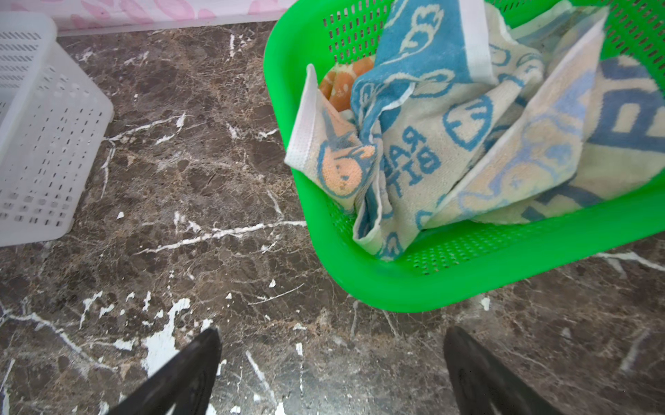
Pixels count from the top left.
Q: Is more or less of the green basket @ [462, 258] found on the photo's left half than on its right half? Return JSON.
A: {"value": "less"}
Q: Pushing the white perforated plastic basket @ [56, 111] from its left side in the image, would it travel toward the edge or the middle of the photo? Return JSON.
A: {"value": "the middle"}
